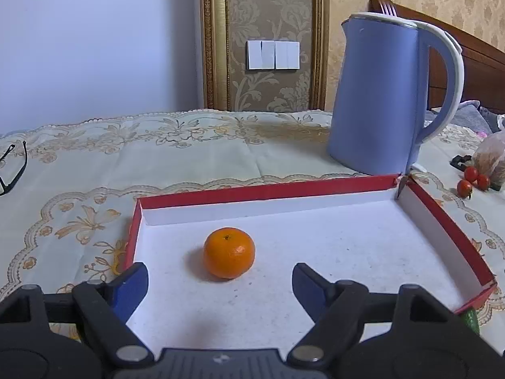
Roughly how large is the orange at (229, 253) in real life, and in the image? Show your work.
Real span ≈ 4.3 cm
Endpoints: (229, 227), (229, 279)
Span in pixels = 279 - 227 = 52 px
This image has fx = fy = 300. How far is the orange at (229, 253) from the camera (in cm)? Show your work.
Depth = focal length * real span / span in pixels = 300 * 4.3 / 52 = 24.8 cm
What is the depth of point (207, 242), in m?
0.245
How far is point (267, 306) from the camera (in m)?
0.226
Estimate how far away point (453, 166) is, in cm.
43.4
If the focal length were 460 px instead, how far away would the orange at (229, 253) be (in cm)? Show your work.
Depth = focal length * real span / span in pixels = 460 * 4.3 / 52 = 38.0 cm
